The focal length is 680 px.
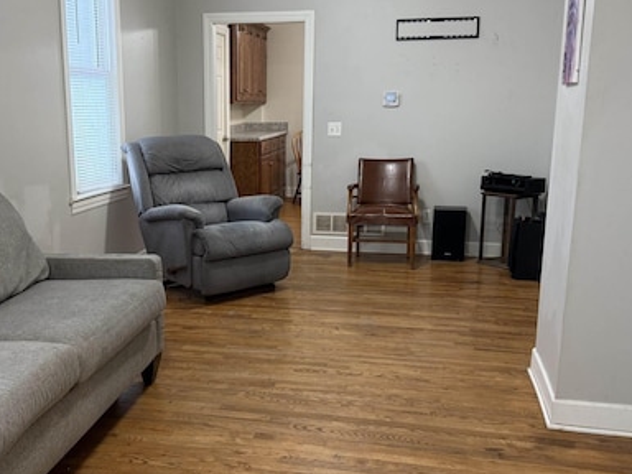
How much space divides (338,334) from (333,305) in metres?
0.59

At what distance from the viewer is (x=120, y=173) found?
493cm

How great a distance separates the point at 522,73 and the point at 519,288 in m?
1.84

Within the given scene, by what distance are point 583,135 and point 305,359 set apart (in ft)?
5.49

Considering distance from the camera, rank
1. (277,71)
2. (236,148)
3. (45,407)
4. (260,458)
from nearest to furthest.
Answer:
(45,407)
(260,458)
(236,148)
(277,71)

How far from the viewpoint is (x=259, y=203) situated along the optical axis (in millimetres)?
4821

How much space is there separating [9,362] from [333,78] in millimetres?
4439

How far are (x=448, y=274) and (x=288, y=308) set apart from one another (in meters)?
1.57

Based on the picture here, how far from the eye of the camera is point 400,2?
5.71 meters

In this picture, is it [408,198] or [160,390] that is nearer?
[160,390]

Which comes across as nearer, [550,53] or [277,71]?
[550,53]

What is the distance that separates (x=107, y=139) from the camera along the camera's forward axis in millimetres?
4750

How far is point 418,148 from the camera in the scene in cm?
592

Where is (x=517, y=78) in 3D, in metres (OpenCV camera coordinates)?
(1.61, -1.28, 5.73)

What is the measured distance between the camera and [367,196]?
5.84 meters

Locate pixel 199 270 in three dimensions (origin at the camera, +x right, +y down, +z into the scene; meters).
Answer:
(-0.75, 0.22, 4.31)

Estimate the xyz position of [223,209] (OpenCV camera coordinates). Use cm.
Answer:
(-69, -20, 498)

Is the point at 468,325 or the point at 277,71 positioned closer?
the point at 468,325

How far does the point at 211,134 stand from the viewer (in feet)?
19.9

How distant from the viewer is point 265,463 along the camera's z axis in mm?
2473

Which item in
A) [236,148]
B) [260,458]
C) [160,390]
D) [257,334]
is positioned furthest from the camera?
[236,148]

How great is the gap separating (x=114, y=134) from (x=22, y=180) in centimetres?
132

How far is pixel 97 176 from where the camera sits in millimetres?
4601
